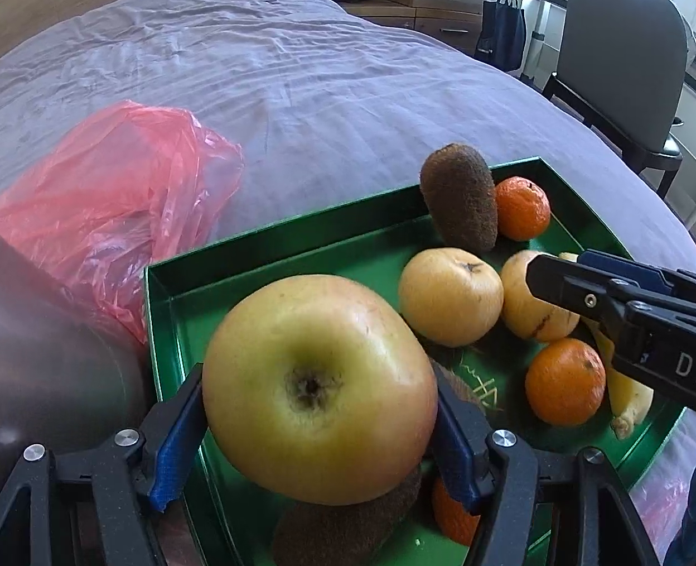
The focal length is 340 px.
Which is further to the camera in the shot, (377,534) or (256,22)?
(256,22)

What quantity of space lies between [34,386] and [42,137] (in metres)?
0.481

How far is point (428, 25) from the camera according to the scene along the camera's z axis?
1198 millimetres

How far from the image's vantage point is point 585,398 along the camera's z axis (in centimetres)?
12.8

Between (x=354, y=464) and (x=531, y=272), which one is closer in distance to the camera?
(x=354, y=464)

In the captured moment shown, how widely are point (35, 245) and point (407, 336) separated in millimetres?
284

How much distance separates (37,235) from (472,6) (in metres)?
1.832

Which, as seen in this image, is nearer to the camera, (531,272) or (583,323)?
(531,272)

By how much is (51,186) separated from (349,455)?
1.069 ft

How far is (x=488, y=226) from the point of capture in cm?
18.9

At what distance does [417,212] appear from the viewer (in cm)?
21.5

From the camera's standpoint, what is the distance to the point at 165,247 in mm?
187

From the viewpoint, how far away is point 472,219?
0.606ft

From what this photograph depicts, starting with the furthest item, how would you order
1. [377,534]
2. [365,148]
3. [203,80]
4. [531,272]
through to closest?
[203,80]
[365,148]
[531,272]
[377,534]

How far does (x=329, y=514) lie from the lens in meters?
0.101

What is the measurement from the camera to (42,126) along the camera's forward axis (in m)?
0.326

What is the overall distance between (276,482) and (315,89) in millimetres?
360

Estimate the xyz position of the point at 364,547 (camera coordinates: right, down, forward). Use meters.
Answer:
(0.009, 0.096, 0.097)

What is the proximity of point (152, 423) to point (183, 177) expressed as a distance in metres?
0.174

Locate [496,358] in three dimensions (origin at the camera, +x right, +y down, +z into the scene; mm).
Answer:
(81, 40, 170)

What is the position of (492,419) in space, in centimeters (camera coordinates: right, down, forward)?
(7.3, 6.7, 15.1)

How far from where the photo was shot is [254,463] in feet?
0.251

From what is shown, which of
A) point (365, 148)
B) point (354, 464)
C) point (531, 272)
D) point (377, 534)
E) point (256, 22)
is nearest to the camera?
point (354, 464)
